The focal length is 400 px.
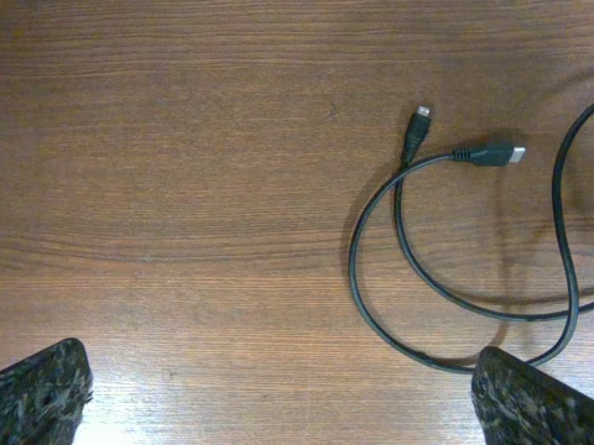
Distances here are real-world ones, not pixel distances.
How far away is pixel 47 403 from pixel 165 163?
11.36 inches

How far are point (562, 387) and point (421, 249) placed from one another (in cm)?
26.4

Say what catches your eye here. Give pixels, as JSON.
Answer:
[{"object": "looped cables", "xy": [353, 258]}]

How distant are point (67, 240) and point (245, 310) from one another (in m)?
0.170

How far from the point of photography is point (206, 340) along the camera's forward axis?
0.343 metres

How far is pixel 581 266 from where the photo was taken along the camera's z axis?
0.325 meters

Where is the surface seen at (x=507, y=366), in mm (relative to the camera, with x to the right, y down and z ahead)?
(45, 30, 85)

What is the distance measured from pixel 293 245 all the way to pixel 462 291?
0.143 m

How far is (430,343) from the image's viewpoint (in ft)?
1.091

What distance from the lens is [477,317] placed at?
33.0cm

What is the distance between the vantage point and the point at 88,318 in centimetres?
34.9

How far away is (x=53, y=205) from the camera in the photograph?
1.148 feet

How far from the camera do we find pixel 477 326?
33.0cm

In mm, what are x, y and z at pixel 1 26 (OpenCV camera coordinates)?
(-265, -176, 352)

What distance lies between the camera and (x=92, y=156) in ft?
1.141
